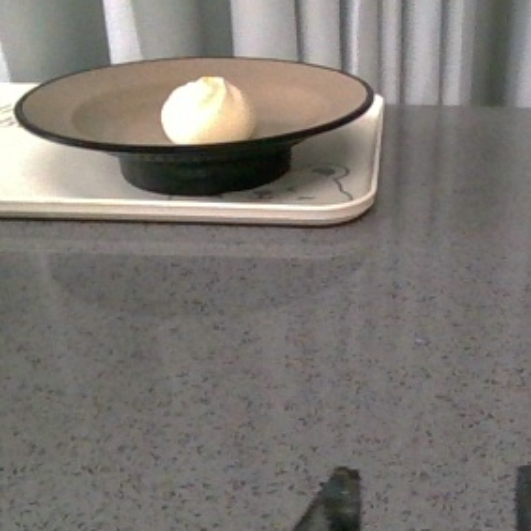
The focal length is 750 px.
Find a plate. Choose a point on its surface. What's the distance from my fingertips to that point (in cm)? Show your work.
Where the fingertips would meet: pixel (419, 488), depth ~ 10.0 cm
Plate: pixel (104, 109), depth ~ 51.9 cm
Forward = object depth - fingertip depth = 51.9 - 10.0 = 41.9 cm
Right of the fingertips ~ -18.7 cm
Down from the fingertips ~ -17.0 cm
Straight-line distance = sqrt(forward**2 + right**2 + down**2) = sqrt(41.9**2 + (-18.7)**2 + (-17.0)**2) = 48.9 cm
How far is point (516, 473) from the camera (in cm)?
25.4
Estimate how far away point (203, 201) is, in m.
0.428
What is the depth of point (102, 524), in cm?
23.2
